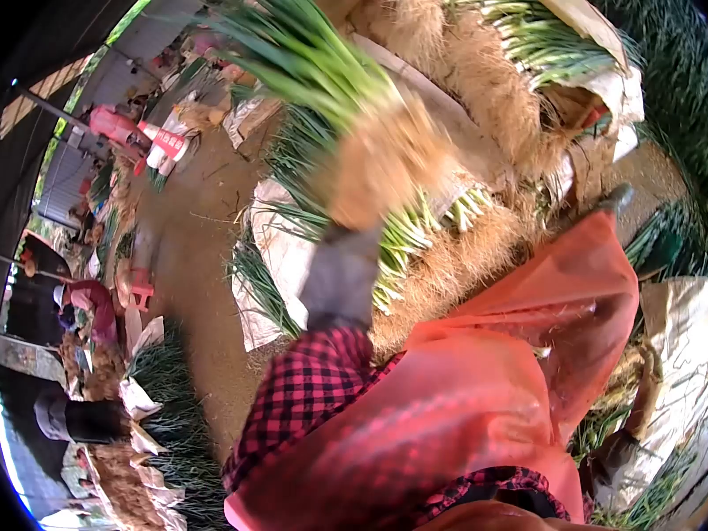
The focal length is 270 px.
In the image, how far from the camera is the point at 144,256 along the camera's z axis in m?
2.230

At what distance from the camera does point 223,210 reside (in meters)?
1.595

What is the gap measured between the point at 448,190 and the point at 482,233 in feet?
0.361

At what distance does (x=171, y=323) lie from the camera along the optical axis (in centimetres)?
154.3

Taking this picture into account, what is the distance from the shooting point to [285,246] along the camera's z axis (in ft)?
2.854

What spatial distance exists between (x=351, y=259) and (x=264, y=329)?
3.156ft

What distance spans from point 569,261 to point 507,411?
13.93 inches

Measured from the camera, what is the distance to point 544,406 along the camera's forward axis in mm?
267

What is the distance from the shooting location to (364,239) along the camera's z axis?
0.323 meters

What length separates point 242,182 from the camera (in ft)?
5.091

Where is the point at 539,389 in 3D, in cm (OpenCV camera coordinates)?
(25.3, 17.1, 28.0)

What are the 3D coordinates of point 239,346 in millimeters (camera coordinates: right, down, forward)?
(-569, 392, 1214)

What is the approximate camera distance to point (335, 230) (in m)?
0.331

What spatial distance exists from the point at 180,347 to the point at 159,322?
0.929ft

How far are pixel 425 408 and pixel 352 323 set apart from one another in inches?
6.25

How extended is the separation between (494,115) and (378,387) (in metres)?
0.531

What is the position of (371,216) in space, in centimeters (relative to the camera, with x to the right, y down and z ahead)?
(2.0, -5.7, 31.6)

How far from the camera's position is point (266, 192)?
90.1 cm
